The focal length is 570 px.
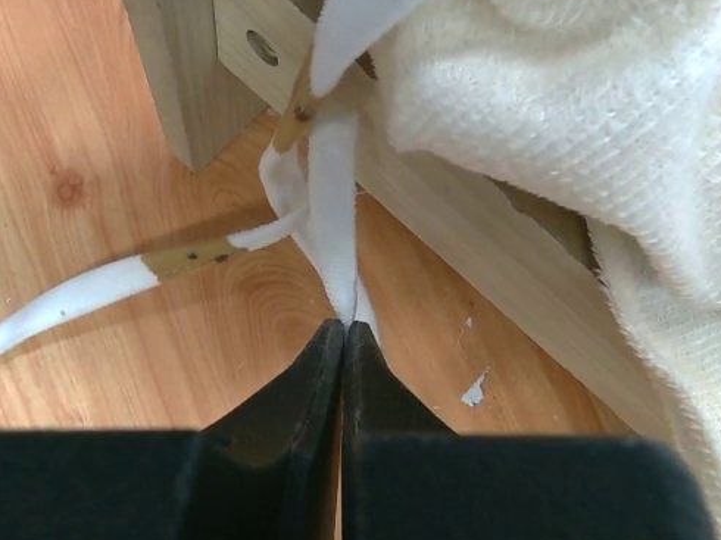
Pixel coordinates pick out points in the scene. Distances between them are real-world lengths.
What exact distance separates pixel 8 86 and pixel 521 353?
0.738 feet

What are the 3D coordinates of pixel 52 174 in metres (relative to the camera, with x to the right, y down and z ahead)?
(-0.114, -0.035, 0.211)

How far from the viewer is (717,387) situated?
0.325ft

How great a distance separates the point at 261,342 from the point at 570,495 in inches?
7.54

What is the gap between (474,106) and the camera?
0.080 meters

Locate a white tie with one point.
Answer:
(336, 206)

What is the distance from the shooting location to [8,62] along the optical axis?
21.5cm

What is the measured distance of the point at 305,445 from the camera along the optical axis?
73 millimetres

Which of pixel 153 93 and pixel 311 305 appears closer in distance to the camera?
pixel 153 93

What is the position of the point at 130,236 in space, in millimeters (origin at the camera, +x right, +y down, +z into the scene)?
(-85, -13, 213)

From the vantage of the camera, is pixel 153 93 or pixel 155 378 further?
pixel 155 378

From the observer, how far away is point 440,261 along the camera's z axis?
236mm

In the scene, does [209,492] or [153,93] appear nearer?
[209,492]

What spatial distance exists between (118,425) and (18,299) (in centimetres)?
5.7

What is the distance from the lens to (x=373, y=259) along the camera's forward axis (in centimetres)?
23.0

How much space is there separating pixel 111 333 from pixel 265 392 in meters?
0.131

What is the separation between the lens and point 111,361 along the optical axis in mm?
205

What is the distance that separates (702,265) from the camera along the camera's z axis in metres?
0.088
